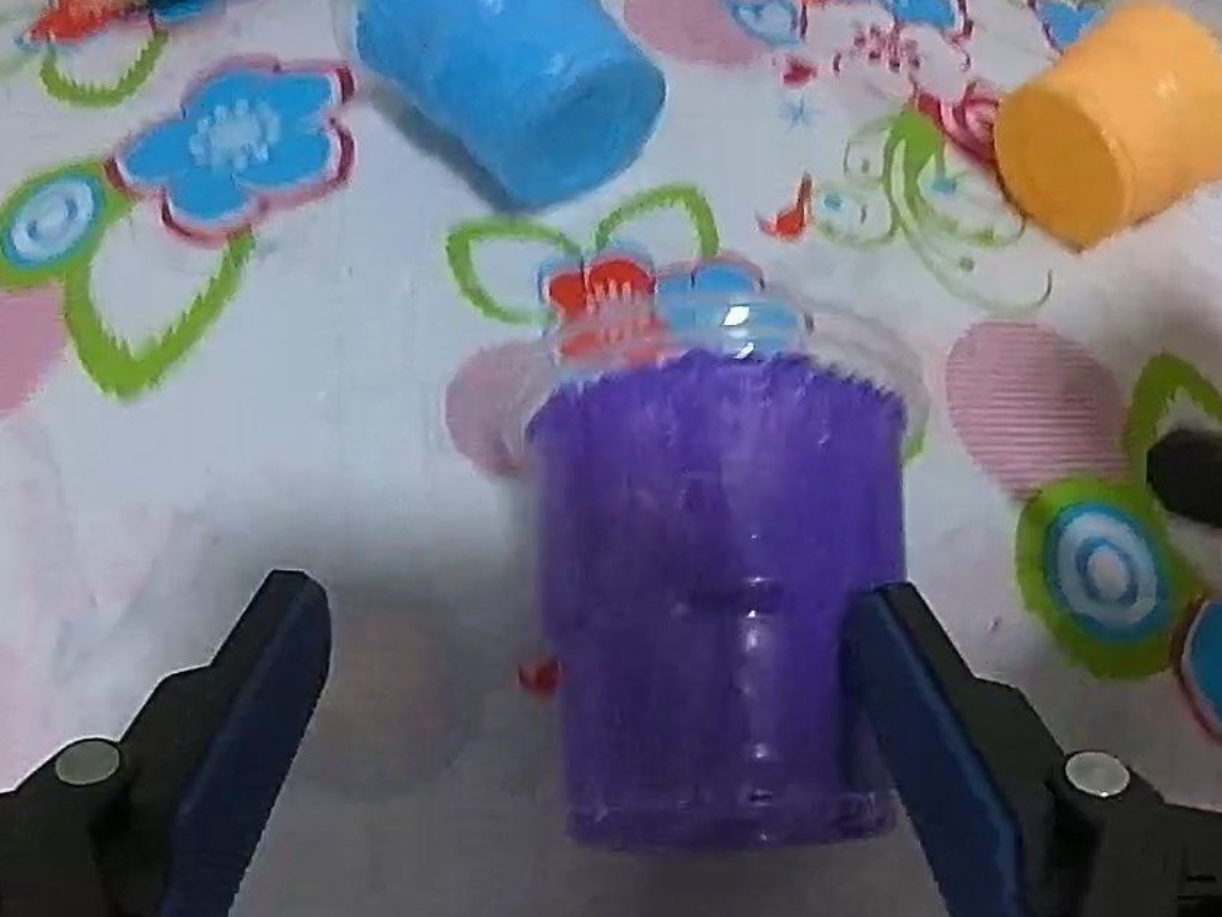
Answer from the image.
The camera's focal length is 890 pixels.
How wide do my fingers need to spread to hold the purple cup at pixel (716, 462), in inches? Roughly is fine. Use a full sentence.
The width of the purple cup at pixel (716, 462) is 2 inches.
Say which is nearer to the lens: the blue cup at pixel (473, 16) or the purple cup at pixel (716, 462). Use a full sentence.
Depth-wise, of the blue cup at pixel (473, 16) and the purple cup at pixel (716, 462), the nearer is the purple cup.
